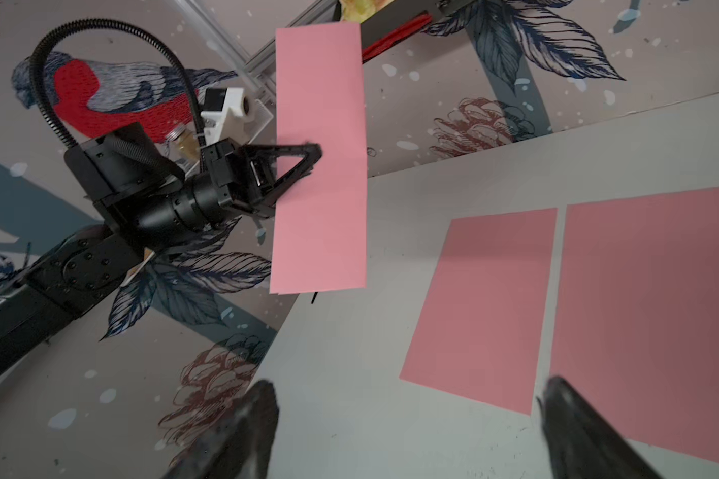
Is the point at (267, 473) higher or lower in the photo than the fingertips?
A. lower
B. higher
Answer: A
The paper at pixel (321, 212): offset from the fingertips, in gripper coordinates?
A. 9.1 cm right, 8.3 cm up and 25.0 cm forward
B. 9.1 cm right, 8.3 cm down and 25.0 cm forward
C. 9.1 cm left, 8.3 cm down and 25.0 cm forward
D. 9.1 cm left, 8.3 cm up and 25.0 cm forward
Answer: C
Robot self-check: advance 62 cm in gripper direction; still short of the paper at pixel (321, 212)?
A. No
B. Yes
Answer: A
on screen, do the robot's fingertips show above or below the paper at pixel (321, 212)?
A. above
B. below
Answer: B
